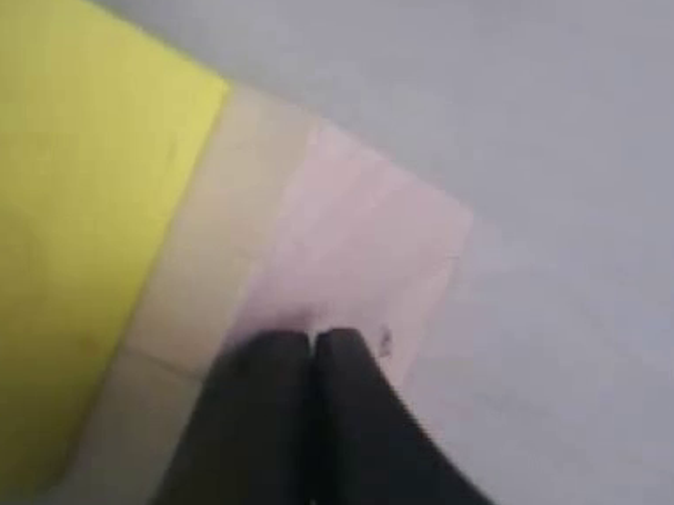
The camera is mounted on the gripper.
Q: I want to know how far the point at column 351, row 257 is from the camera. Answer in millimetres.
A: approximately 138 millimetres
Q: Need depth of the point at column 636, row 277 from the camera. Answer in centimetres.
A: approximately 17.3 centimetres
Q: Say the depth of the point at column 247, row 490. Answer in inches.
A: approximately 3.2 inches
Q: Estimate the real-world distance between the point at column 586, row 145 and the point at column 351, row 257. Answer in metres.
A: approximately 0.068 metres
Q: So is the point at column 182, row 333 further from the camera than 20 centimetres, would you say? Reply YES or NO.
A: NO
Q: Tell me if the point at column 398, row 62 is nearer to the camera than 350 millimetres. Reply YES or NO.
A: YES
